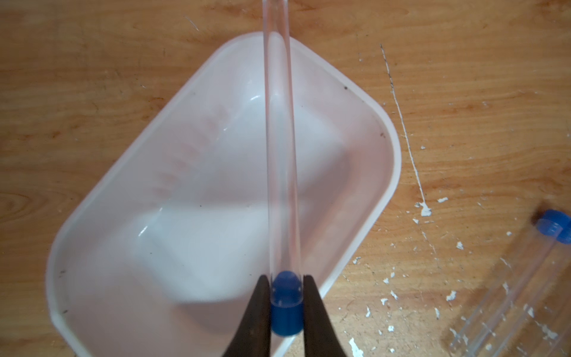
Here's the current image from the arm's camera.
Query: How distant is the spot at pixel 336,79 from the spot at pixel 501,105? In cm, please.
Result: 19.4 cm
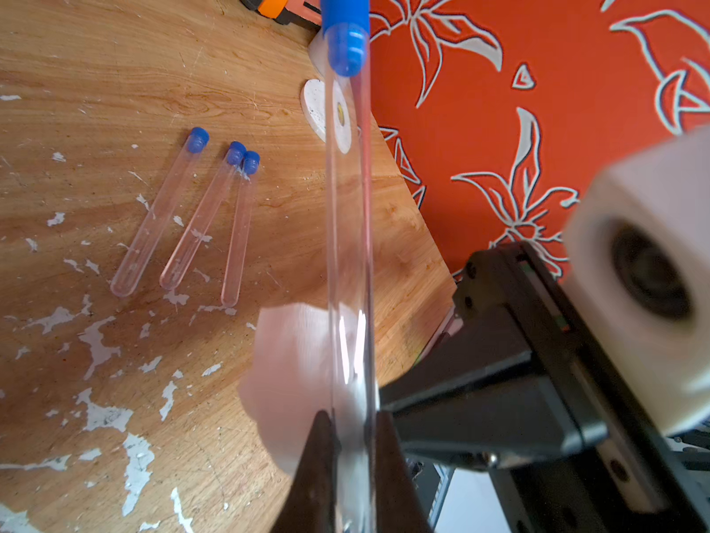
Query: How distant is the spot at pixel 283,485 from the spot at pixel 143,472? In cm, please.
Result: 10.1 cm
